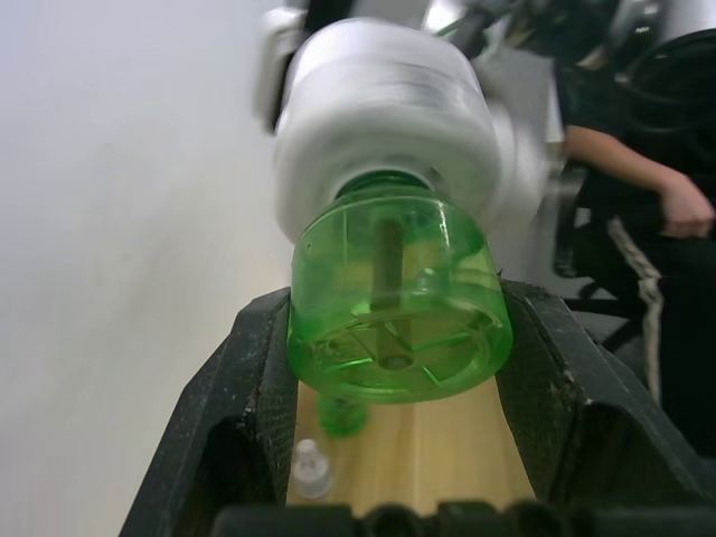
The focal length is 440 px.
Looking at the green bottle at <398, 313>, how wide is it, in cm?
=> Something like 3.7 centimetres.
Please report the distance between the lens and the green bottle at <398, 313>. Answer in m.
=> I'd estimate 0.071 metres.
